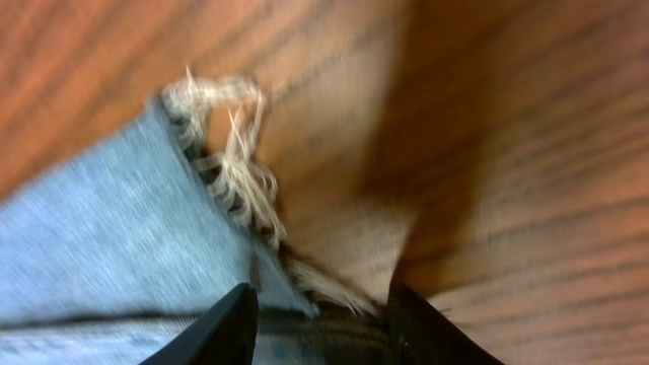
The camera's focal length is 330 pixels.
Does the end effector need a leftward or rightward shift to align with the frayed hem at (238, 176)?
Left.

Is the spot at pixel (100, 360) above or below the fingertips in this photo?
Below.

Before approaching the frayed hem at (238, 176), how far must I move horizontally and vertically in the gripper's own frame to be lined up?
Left by 22 millimeters, then up by 35 millimeters.

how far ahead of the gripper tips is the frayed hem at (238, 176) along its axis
9 millimeters.

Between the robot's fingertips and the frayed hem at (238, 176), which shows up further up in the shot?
The frayed hem at (238, 176).

